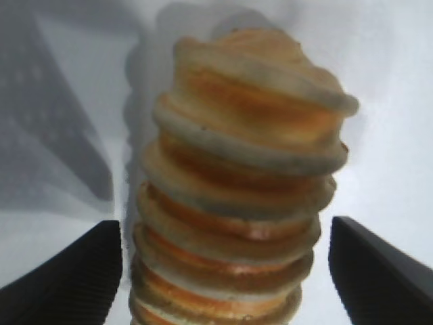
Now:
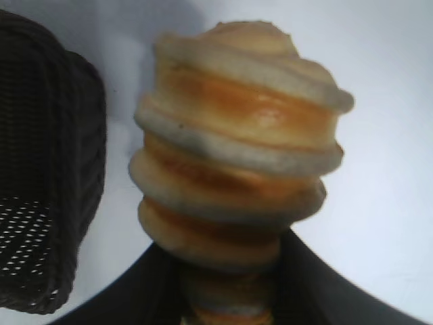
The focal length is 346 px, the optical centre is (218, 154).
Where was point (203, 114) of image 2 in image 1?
moved
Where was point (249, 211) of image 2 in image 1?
moved
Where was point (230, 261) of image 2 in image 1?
moved
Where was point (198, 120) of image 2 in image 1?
moved
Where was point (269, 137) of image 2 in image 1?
moved
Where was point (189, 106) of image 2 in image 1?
moved
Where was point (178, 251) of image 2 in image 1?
on the gripper
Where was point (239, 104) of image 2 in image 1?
moved
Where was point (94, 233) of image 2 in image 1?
out of view
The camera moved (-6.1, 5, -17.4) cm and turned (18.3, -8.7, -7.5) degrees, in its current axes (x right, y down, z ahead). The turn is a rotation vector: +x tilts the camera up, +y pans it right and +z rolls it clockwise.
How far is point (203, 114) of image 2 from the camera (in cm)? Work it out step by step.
Same point in image 1: it moved, so can't triangulate
Estimated depth ≈ 8.1 cm
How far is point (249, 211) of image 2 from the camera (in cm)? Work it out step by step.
Same point in image 1: it moved, so can't triangulate
Estimated depth ≈ 8.3 cm
